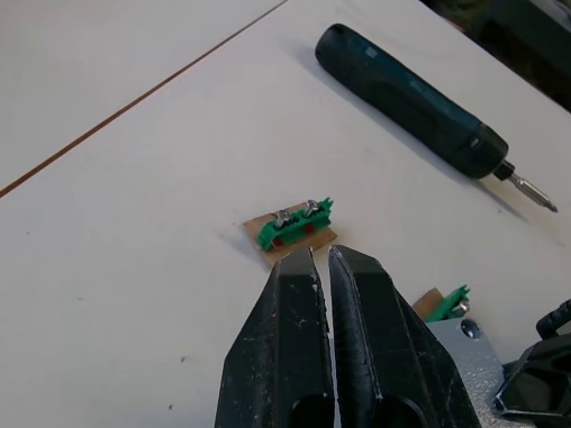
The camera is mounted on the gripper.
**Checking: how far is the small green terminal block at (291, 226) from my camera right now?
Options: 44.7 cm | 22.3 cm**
22.3 cm

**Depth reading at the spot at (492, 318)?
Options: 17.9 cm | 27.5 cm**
27.5 cm

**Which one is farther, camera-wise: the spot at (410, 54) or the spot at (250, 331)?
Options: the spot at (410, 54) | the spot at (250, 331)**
the spot at (410, 54)

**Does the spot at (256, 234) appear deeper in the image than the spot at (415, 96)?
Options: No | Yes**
No

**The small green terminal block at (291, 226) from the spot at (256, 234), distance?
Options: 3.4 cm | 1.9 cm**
1.9 cm

